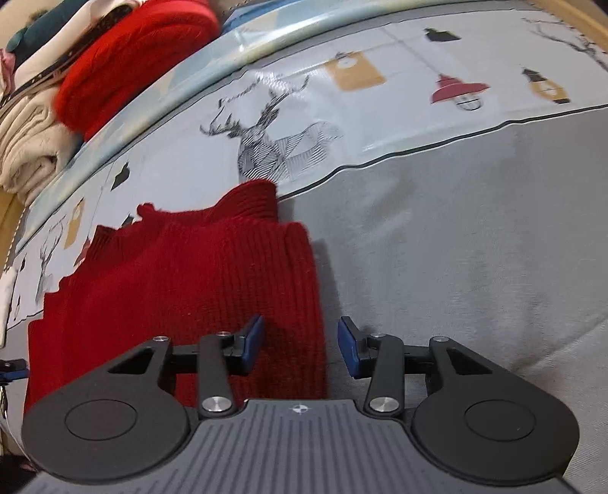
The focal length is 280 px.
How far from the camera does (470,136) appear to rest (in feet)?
0.708

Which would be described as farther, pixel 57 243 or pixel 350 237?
pixel 57 243

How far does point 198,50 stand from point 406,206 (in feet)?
2.401

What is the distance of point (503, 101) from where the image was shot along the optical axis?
0.218 m

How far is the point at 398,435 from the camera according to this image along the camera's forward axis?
4.7 centimetres

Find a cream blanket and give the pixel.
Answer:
(26,155)

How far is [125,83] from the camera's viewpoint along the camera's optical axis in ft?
1.932

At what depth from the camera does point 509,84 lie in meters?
0.223

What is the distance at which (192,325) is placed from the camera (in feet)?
0.557

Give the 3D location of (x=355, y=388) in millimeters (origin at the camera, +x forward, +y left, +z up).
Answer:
(159, -32, -80)

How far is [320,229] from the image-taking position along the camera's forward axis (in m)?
0.232

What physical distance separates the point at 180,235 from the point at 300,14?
1.975 ft

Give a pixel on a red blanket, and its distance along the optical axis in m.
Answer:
(129, 68), 0.550 m

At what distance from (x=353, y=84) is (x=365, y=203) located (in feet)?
0.615

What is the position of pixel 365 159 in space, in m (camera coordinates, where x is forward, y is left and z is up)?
(0.247, -0.058, 0.089)

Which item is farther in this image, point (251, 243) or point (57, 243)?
point (57, 243)

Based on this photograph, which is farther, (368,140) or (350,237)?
(368,140)

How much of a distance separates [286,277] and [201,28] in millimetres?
763

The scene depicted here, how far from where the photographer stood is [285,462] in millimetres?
42
